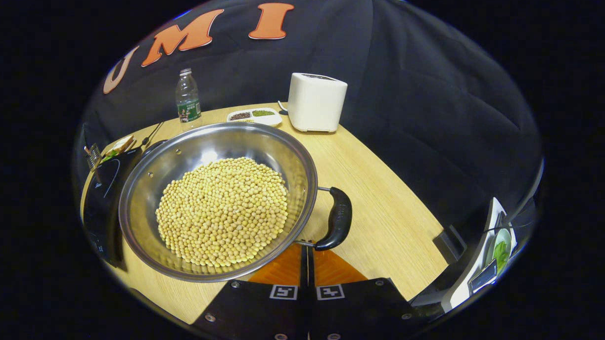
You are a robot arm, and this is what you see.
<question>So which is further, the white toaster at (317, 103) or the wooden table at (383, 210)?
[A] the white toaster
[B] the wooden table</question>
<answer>A</answer>
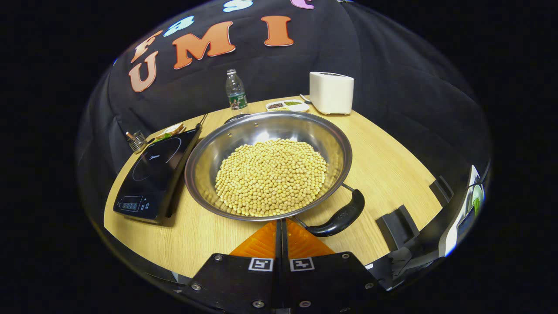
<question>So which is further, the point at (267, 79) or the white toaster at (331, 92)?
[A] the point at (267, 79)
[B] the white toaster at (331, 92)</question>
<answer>A</answer>
